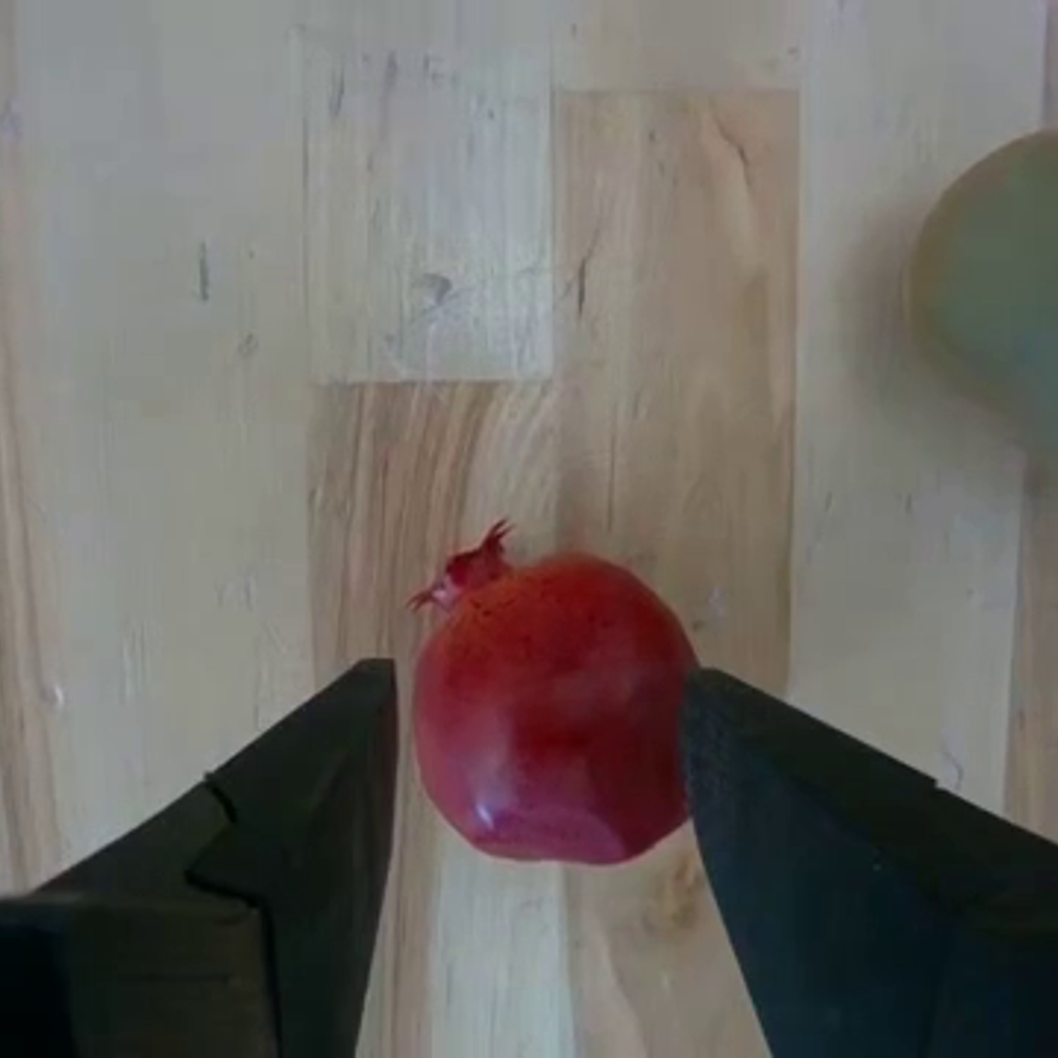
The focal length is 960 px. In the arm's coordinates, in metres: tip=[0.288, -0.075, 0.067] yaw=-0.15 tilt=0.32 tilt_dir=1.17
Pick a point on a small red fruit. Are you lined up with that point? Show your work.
Small red fruit: at (551, 706)
Where the gripper would land: (516, 670)
Offset right in the image ≈ 0.005 m
Offset up in the image ≈ -0.004 m
Image right, in the arm's axes = (cos(yaw), sin(yaw)) = (cos(-0.15), sin(-0.15)) = (0.989, -0.149)
Image up, in the arm's axes = (-sin(yaw), cos(yaw)) = (0.149, 0.989)
Move = offset right × image right + offset up × image up = 0.005 × (0.989, -0.149) + (-0.004) × (0.149, 0.989) = (0.004, -0.005) m
New position = tip + move = (0.288, -0.075) + (0.004, -0.005) = (0.292, -0.080) m
Distance to move = √(0.004² + (-0.005)²) = 0.006 m
Lined up (within 0.02 m)? 0.006 < 0.02, so yes
